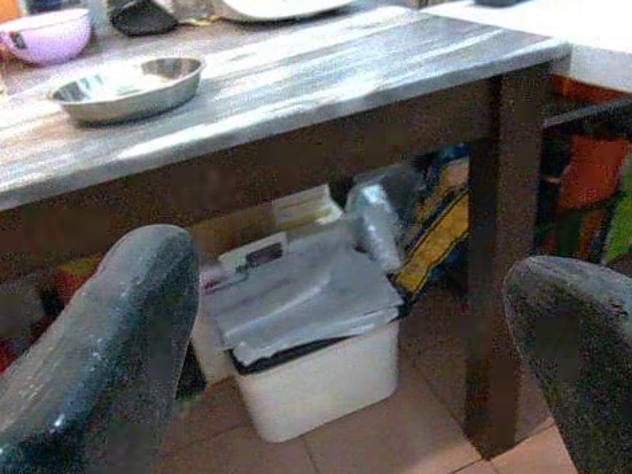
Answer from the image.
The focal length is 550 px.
1. What's the range from the camera to pixel x=455, y=182? A rough figure will do.
It's about 0.98 m away.
2. Where along the depth axis is pixel x=332, y=402, counting from the camera? A rough figure will do.
1.06 m or so.
3. So how far away from us is pixel x=446, y=72 in this picture? A rough figure will do.
0.53 m from the camera.
4. Along the viewing direction, how far away is pixel x=82, y=48? A rough figure will do.
The depth is 0.88 m.
5. How far away does pixel x=498, y=52 sit from the point where this was shot? A rough figure will do.
About 0.56 m from the camera.
6. the depth at pixel x=340, y=285? A rough figure will do.
The camera is 1.02 m from pixel x=340, y=285.
